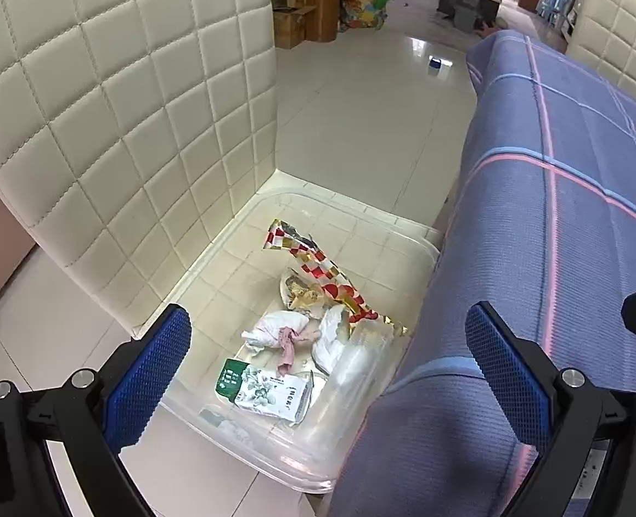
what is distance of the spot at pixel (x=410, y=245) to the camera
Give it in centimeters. 54.4 centimeters or so.
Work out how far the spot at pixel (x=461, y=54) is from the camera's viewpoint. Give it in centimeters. The spot at pixel (x=461, y=54) sits about 202.4 centimeters away.
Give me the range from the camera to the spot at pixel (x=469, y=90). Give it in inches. The camera is 67.6 inches from the spot at pixel (x=469, y=90).
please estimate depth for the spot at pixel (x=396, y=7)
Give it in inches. That's 100.5 inches.
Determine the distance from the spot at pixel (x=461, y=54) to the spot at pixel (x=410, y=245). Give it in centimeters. Best guess: 228.0 centimeters.
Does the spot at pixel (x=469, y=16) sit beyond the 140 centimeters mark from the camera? Yes
